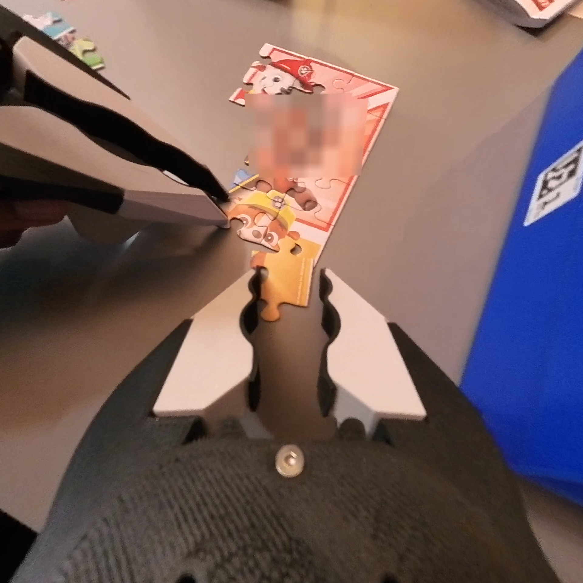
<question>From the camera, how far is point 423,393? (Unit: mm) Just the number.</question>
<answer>67</answer>
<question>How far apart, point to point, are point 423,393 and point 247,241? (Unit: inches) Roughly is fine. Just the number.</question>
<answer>5</answer>
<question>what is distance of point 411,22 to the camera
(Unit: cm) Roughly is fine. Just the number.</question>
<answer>21</answer>
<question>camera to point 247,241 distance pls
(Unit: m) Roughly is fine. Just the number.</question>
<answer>0.16</answer>
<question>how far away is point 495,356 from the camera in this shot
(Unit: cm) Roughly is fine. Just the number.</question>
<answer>12</answer>
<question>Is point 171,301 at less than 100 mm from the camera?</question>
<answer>no</answer>
